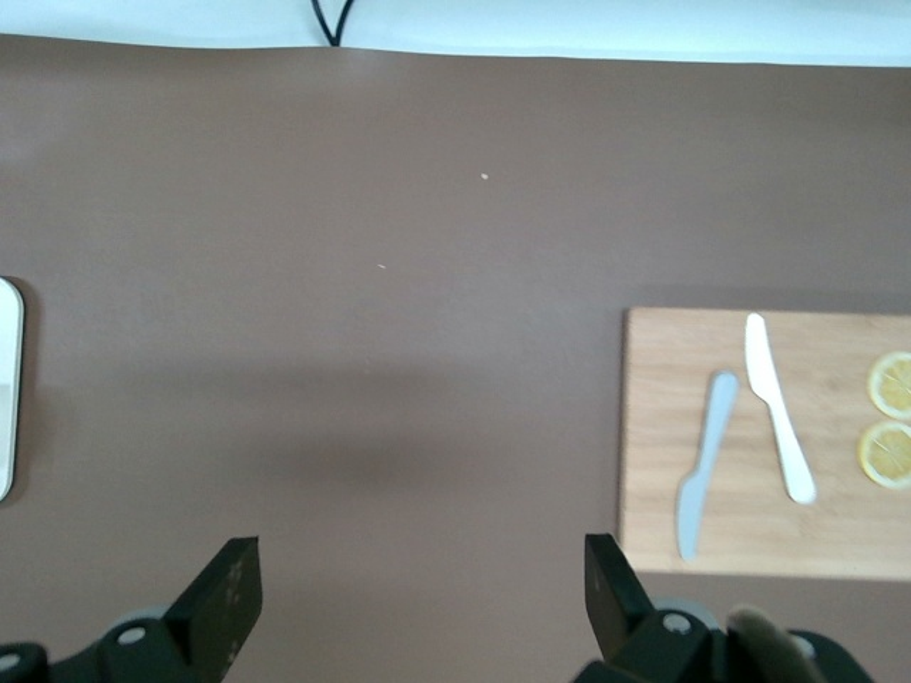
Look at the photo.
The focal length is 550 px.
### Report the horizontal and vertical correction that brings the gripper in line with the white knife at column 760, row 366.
28.7 cm right and 0.1 cm up.

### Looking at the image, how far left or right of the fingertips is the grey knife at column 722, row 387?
25.0 cm right.

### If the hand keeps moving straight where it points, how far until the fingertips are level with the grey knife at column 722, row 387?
32.6 cm.

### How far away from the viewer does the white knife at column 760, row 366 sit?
49.4 cm.

